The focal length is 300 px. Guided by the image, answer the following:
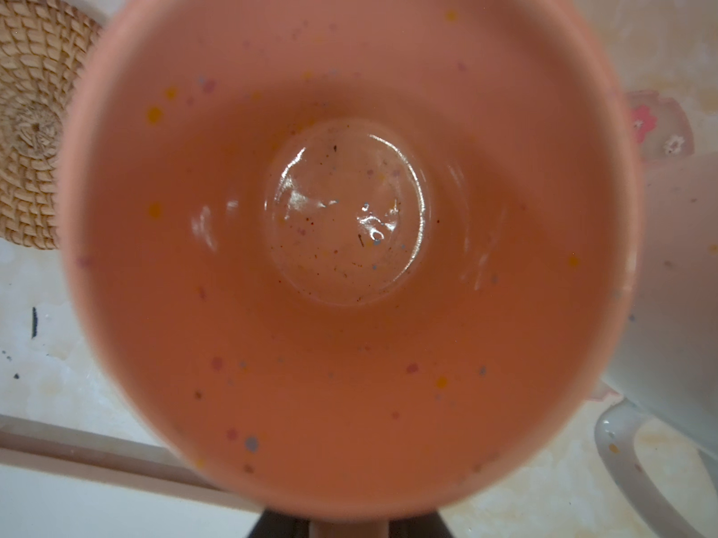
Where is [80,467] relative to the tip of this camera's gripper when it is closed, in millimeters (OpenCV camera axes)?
(-152, 57, 71)

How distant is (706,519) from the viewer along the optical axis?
0.209 m

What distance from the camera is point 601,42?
14.9 centimetres

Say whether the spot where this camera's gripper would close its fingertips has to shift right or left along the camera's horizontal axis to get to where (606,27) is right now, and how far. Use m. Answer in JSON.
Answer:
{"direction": "right", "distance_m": 0.126}

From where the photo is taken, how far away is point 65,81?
131mm

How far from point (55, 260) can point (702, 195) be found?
260 millimetres

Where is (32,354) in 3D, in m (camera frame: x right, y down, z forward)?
(-0.177, 0.043, 0.158)

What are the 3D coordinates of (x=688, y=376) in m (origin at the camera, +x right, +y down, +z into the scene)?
(0.083, 0.025, 0.080)

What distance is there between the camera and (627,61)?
0.152 metres

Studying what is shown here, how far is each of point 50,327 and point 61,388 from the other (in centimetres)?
3.3

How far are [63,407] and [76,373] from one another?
2.1 cm

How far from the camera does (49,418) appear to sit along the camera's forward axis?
0.165m

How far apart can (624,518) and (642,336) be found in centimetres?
19.4

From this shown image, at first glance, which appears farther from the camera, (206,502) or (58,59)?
(206,502)

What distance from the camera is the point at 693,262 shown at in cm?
7.9

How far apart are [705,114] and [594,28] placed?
7.4 cm

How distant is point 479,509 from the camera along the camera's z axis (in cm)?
19.6

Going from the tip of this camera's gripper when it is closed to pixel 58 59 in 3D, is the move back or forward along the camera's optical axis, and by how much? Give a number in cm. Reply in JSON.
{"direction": "forward", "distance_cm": 3.2}

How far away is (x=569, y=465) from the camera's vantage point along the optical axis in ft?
0.638

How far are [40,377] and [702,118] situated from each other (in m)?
0.375

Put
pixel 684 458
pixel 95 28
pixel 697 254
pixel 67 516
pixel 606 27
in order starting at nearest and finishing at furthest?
pixel 697 254, pixel 95 28, pixel 606 27, pixel 67 516, pixel 684 458

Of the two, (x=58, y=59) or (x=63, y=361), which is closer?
(x=58, y=59)

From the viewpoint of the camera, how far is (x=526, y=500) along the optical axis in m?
0.197

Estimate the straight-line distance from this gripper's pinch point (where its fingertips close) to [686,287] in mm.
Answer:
98

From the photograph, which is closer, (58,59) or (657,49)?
(58,59)

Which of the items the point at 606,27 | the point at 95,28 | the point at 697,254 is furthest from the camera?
the point at 606,27

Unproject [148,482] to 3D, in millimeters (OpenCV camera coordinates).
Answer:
(-121, 114, 172)
